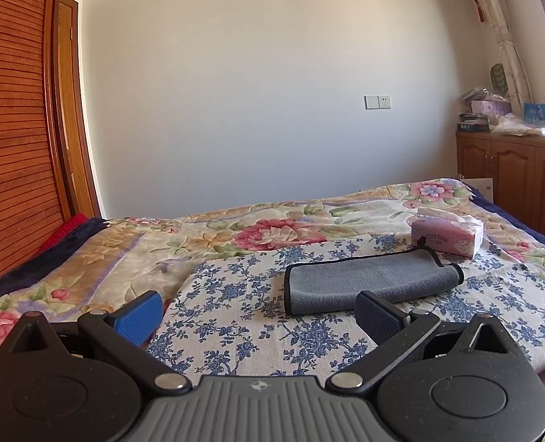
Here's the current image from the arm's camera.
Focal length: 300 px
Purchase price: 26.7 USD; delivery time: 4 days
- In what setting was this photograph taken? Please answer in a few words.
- A bedroom, over a bed
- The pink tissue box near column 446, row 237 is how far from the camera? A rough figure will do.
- 543 mm
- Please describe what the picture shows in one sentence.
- A black gripper with blue pads is positioned before a bed covered in floral fabrics, on which lie a grey cloth with dark edging and a pink package, with a plain wall and a wooden cabinet behind.
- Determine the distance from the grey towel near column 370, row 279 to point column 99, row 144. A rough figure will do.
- 1944 mm
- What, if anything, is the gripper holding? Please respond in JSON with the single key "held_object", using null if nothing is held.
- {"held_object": null}
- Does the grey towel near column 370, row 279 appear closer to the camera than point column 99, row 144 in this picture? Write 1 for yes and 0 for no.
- 1
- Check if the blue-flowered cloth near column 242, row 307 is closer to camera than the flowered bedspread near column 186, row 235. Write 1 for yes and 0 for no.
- 1
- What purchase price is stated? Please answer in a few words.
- 26.7 USD
